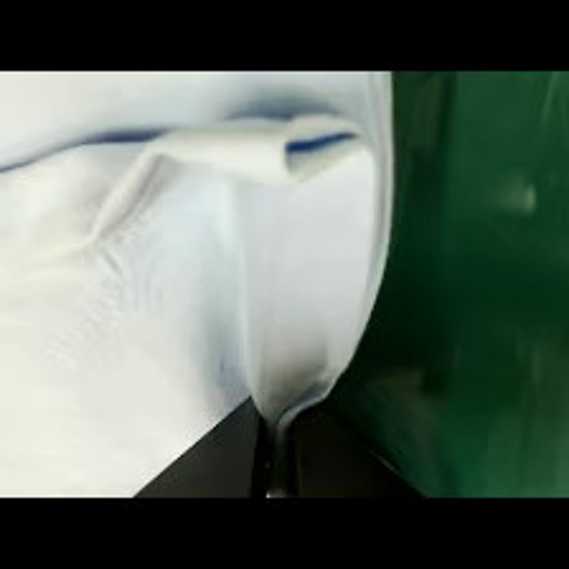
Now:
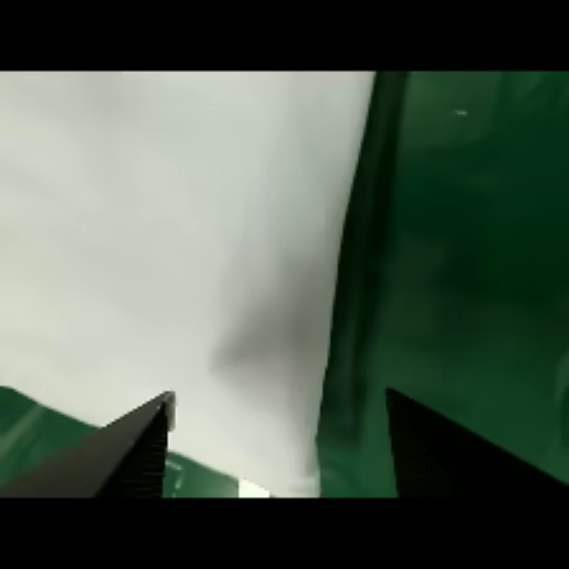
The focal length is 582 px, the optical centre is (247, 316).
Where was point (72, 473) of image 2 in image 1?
on the gripper
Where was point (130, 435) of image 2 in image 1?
on the gripper
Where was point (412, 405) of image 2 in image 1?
on the gripper
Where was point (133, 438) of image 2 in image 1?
on the gripper
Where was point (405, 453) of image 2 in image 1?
on the gripper
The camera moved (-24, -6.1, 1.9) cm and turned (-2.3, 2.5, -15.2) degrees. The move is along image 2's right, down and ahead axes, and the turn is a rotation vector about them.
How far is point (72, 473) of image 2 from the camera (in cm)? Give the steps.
Same point in image 1: it moves with the camera, so can't triangulate
Estimated depth ≈ 11.5 cm
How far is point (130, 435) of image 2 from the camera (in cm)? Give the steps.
Same point in image 1: it moves with the camera, so can't triangulate
Estimated depth ≈ 13.6 cm
